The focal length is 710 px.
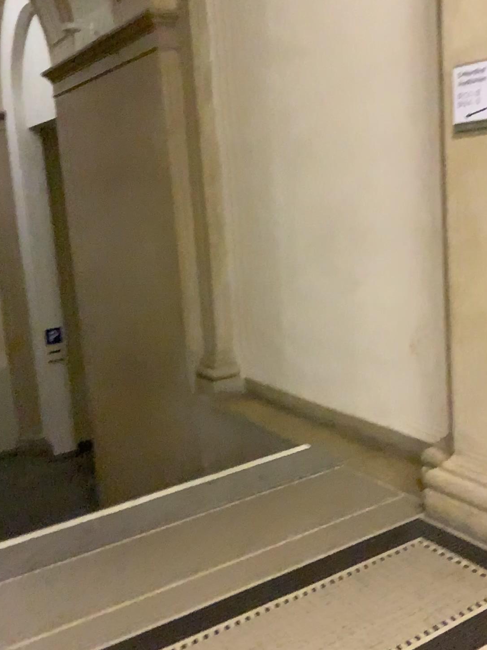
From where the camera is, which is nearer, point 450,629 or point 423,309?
point 450,629

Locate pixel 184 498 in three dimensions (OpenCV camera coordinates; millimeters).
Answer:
(-277, 810, 3400)

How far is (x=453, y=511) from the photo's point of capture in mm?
2922

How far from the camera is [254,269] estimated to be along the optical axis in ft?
15.3

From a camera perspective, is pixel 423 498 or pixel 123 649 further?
pixel 423 498

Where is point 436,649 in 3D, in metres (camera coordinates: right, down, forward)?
(0.59, 0.99, 2.22)

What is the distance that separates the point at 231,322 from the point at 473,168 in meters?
2.50

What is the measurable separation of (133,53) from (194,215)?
1152mm

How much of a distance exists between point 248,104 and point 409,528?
106 inches

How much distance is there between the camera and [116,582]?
8.89 ft

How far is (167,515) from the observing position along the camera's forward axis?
3252 millimetres

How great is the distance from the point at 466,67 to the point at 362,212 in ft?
3.86

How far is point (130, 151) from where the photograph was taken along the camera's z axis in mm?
4857

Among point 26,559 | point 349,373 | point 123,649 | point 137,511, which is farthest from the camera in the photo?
point 349,373

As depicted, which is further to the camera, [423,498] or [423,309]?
[423,309]

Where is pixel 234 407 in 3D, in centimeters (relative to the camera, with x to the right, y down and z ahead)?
(-6, 54, 477)

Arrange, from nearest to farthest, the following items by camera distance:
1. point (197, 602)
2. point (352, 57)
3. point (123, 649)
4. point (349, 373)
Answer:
point (123, 649) < point (197, 602) < point (352, 57) < point (349, 373)

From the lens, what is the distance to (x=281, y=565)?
274 cm

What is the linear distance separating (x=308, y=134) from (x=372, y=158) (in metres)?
0.55

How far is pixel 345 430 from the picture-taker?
409 centimetres

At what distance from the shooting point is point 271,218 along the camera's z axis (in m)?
4.40

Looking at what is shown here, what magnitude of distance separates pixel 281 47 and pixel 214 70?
29.6 inches

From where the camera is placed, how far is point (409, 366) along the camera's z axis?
139 inches
